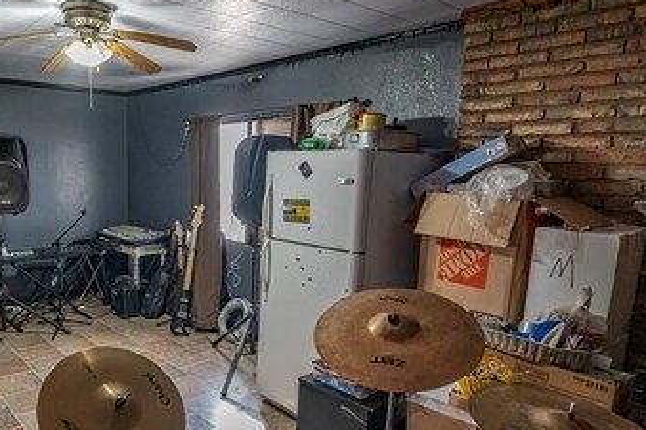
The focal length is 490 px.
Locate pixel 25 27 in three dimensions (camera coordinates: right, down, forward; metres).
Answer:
(-1.78, -1.13, 2.67)

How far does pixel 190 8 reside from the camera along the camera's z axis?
255cm

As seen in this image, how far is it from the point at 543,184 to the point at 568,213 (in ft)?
0.62

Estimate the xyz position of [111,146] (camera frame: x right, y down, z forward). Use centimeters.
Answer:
(-249, -81, 540)

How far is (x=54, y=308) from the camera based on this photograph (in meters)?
4.40

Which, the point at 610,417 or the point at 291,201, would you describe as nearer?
the point at 610,417

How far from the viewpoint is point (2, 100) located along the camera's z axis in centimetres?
441

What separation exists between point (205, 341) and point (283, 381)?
54.1 inches

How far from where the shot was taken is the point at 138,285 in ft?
15.1

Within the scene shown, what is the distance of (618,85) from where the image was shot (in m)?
2.59

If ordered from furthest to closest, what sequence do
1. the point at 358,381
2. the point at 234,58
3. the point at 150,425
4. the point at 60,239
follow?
the point at 60,239 → the point at 234,58 → the point at 358,381 → the point at 150,425

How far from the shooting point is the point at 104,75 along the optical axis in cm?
429

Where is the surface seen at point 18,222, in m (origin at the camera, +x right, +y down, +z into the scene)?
(-3.20, 0.07, 4.57)

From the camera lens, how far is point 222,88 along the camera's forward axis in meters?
4.47

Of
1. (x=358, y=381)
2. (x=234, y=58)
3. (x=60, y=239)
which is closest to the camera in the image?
(x=358, y=381)

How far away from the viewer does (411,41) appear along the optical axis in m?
3.26

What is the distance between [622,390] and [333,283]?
1.30 meters

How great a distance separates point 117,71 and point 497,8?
2957mm

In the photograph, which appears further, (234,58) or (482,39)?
(234,58)

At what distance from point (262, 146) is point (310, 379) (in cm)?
179

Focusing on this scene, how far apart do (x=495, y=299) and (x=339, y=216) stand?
0.85 meters

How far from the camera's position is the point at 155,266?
498 cm

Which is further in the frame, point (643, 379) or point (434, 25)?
point (434, 25)
